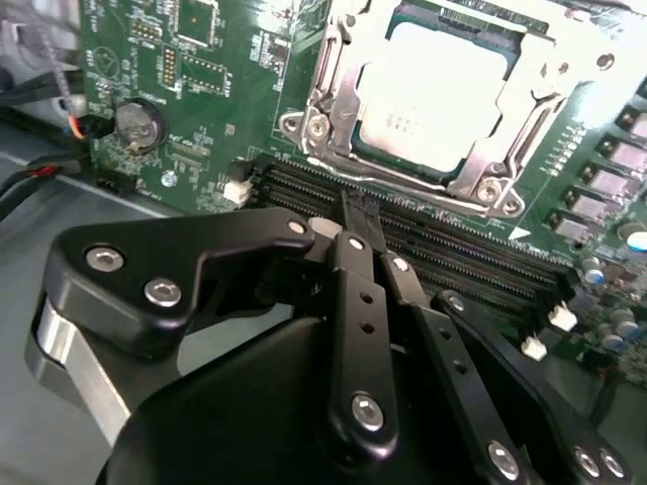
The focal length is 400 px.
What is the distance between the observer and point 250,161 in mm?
162

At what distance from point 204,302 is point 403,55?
0.330 ft

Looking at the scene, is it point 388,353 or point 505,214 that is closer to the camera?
point 388,353

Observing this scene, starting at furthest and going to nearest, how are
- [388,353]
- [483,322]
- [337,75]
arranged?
[337,75] → [483,322] → [388,353]

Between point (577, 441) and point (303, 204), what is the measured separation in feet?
0.418

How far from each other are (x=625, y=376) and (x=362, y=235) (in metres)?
0.155

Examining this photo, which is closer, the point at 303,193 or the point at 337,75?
the point at 337,75

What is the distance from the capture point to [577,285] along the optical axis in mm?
156

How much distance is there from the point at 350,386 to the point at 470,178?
0.351ft

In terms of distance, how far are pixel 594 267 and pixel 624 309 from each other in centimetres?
3.1

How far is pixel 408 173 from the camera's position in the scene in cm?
15.6

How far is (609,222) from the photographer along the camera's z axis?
151 mm

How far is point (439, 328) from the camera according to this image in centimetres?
9.8

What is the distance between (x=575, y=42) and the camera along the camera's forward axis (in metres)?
0.123

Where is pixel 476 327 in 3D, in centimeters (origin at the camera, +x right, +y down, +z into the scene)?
(4.4, 2.5, 11.4)

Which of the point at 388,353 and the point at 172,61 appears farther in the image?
the point at 172,61

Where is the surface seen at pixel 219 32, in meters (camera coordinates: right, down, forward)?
(-0.039, -0.078, 0.151)

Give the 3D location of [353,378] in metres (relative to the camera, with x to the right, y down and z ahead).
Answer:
(0.005, 0.024, 0.070)

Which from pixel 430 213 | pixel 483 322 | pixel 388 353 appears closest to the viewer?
pixel 388 353

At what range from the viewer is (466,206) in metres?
0.160

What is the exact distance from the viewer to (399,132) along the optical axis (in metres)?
0.146

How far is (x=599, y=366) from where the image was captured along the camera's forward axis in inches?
7.36

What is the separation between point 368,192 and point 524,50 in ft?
0.243
